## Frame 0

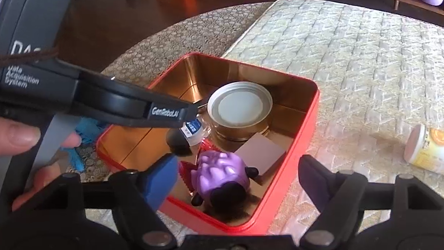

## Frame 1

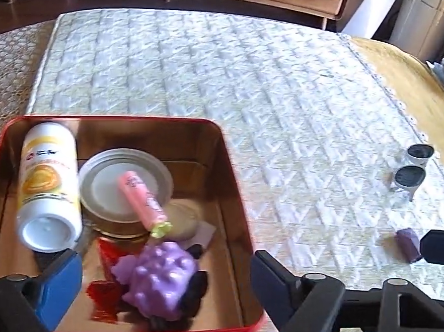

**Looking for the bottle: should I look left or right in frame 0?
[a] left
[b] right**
b

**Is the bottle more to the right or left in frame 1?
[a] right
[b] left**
b

